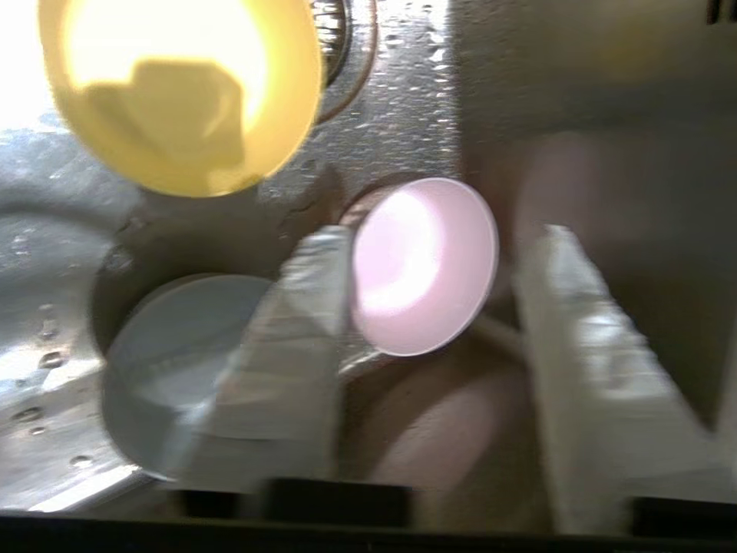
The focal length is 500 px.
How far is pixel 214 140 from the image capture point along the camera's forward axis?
11.06 inches

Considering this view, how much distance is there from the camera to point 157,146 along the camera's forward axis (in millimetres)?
266

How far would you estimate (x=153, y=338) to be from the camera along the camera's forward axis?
0.293m

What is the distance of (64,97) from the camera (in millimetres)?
233

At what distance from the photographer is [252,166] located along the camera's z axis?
28.3cm

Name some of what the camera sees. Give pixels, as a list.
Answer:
- grey-blue bowl (180, 346)
